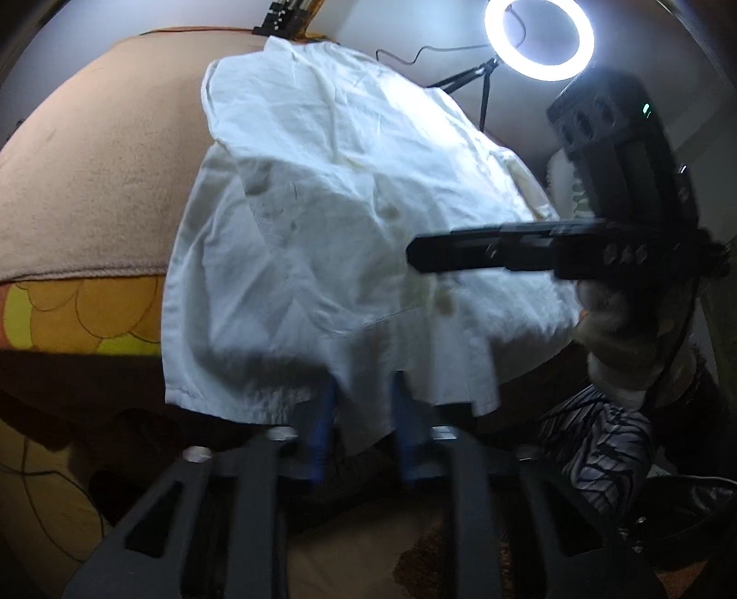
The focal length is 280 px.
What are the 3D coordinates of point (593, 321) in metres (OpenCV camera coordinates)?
(0.132, 0.009, 0.122)

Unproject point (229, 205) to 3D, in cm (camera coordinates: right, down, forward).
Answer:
(-6.6, -4.9, 12.3)

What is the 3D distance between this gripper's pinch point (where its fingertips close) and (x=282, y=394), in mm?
38

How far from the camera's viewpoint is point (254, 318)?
110 millimetres

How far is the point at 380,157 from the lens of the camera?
0.678ft

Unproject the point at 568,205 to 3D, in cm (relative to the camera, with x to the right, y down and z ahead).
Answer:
(70.9, -34.2, 74.2)

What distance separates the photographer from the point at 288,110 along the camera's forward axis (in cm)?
18.5

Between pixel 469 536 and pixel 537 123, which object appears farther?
pixel 537 123

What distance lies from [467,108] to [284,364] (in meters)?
0.841

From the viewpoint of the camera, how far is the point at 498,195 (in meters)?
0.311

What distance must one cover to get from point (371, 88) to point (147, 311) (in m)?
0.380

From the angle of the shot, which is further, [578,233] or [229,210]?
[229,210]

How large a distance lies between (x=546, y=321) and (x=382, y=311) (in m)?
0.205

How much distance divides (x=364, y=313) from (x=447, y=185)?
7.10 inches

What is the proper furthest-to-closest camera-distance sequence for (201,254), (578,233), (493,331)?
(493,331) → (201,254) → (578,233)

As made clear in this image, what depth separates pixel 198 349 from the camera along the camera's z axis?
0.306ft

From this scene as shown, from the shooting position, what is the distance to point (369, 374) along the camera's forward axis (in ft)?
0.402

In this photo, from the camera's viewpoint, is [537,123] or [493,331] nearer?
[493,331]

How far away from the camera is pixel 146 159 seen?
4.55 inches

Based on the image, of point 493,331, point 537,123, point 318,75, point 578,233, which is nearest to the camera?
point 578,233

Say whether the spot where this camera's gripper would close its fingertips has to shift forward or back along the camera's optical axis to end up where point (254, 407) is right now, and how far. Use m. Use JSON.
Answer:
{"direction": "back", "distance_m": 0.025}

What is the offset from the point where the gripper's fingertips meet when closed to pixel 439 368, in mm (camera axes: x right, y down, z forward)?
(38, -3, 4)

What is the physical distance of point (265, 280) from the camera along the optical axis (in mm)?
118

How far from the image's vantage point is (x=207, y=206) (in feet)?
0.380

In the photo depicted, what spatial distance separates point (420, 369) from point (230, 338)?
0.087 m

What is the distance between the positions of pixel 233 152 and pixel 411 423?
0.514 ft

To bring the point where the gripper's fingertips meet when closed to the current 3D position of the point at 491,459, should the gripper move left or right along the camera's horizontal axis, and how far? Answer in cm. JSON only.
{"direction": "right", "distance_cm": 3.7}
